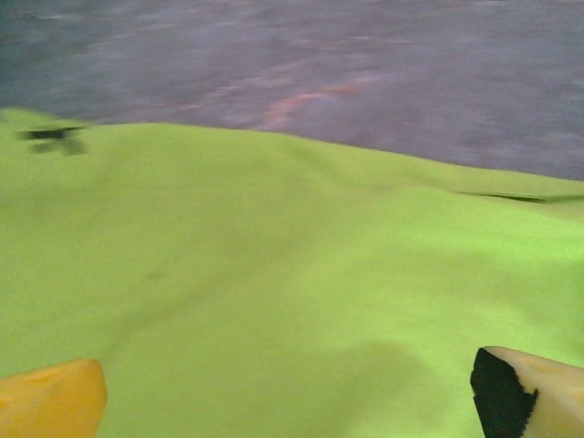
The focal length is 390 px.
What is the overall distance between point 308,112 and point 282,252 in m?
0.11

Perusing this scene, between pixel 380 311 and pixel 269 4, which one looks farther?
pixel 269 4

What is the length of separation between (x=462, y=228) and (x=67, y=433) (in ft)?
0.82

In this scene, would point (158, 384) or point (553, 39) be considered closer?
point (158, 384)

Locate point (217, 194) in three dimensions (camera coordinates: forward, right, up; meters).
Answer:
(0.258, -0.050, 0.016)

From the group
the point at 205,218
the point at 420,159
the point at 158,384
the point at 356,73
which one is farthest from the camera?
the point at 356,73

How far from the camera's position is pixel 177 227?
252 mm

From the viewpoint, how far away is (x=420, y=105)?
31.0 centimetres

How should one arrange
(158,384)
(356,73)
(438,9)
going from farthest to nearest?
(438,9) > (356,73) > (158,384)

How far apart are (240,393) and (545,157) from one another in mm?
299

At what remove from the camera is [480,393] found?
0.09m

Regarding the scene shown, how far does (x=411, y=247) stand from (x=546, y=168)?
156mm

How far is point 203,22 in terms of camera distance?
292mm

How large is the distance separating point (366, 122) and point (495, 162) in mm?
109

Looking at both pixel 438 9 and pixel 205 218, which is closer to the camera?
pixel 205 218

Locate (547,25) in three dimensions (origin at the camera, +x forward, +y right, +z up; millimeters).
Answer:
(354, 230, 174)

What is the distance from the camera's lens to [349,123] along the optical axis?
295 millimetres

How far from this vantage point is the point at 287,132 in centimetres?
28.3

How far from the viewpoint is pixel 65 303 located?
0.757ft

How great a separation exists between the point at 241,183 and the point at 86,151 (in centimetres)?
10.6

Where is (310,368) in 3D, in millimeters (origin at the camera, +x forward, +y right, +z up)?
(229, 11, -90)

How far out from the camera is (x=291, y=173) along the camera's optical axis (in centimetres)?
25.9

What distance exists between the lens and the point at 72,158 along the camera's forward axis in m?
0.25
